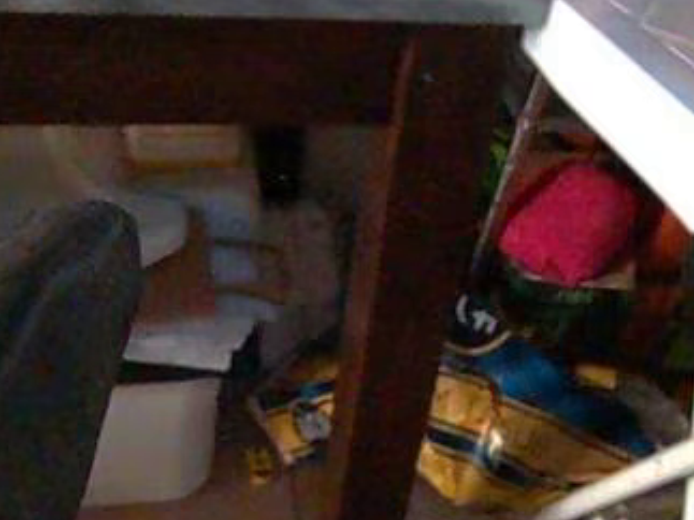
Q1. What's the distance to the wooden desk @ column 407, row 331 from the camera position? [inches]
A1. The camera is 24.4 inches from the wooden desk @ column 407, row 331.

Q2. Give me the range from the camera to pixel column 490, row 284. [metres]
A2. Estimated at 1.032 metres.

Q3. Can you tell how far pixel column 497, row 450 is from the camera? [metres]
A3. Around 0.888 metres.

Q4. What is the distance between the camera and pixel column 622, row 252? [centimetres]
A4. I'd say 99.5 centimetres.

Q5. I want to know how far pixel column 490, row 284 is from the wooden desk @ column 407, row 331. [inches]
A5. Roughly 17.0 inches.

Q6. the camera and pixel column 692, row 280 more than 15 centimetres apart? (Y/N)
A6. N.

